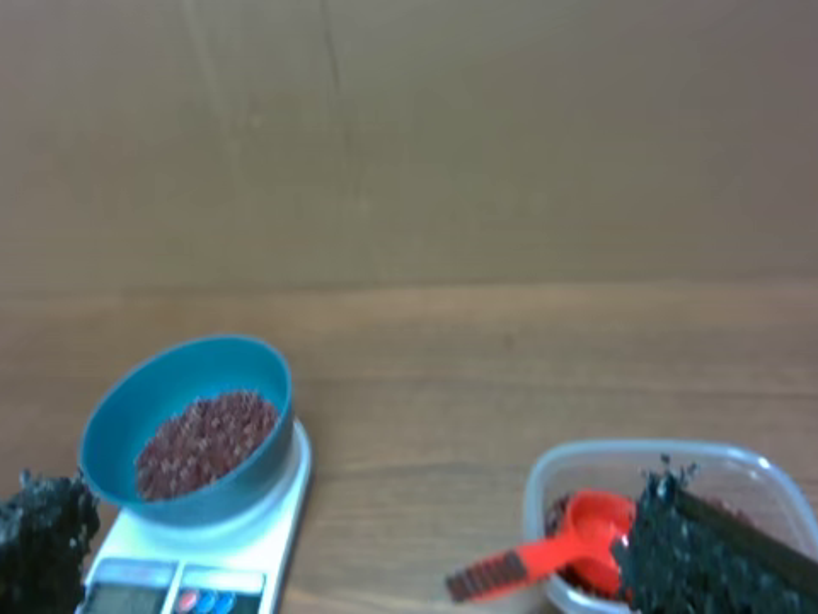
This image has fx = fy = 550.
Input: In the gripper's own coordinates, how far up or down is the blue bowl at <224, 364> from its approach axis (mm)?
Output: down: 186
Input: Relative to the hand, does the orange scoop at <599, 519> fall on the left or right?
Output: right
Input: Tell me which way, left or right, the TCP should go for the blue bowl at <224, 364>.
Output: left
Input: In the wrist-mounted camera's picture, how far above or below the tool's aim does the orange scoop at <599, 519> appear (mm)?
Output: down: 204
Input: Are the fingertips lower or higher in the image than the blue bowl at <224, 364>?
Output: lower
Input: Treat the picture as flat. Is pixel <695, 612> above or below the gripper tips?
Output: below
